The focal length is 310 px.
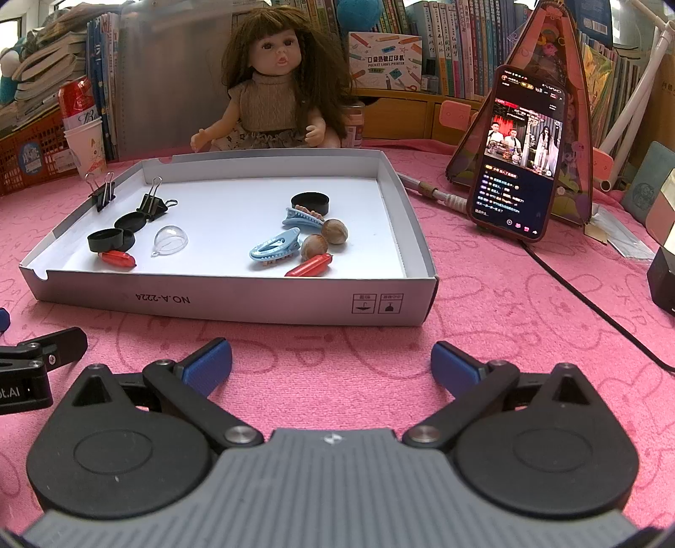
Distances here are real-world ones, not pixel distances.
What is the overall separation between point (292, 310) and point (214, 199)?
0.192 meters

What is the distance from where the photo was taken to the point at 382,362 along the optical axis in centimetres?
15.5

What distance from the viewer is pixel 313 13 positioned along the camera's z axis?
39.4cm

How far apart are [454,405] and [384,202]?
0.808 feet

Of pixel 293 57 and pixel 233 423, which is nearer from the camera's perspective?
pixel 233 423

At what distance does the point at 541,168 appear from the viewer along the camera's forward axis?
9.02 inches

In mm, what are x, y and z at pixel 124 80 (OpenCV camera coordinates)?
(-369, -331, 385)

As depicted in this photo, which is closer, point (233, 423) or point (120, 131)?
point (233, 423)

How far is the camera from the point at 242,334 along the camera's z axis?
0.546 ft

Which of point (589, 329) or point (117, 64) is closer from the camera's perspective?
point (589, 329)

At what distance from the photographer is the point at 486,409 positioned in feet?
0.214

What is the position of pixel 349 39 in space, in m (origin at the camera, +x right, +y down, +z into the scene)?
(0.024, -0.348, 0.383)

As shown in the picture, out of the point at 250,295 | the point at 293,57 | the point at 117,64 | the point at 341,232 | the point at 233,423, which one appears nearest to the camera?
the point at 233,423

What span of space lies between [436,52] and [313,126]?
0.267 m

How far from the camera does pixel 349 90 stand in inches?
15.19

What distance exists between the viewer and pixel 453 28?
0.368m

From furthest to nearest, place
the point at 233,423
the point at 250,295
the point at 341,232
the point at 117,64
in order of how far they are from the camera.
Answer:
the point at 117,64, the point at 341,232, the point at 250,295, the point at 233,423

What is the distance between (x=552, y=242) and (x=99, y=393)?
34.6 centimetres

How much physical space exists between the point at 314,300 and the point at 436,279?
62 mm

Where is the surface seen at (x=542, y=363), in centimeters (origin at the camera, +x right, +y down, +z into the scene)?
(12.2, 5.5, 14.9)

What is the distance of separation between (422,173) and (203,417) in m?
0.373

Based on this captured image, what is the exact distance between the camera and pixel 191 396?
0.226 ft

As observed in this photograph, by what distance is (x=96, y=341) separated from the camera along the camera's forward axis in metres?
0.150
